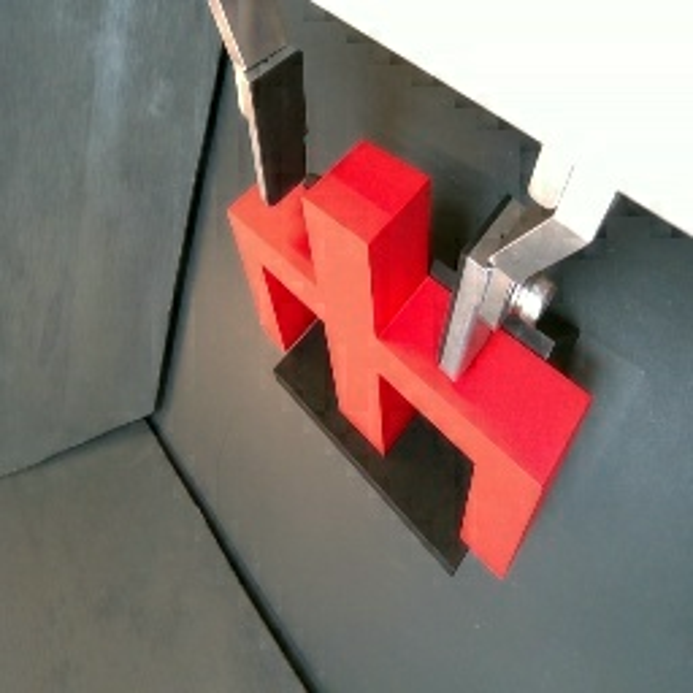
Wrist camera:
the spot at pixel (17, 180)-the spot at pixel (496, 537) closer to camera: The spot at pixel (496, 537)
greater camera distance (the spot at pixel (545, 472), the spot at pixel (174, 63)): The spot at pixel (174, 63)
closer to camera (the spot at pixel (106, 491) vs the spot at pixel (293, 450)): The spot at pixel (293, 450)
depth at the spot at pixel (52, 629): 0.323 meters
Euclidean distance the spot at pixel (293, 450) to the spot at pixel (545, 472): 0.186 meters
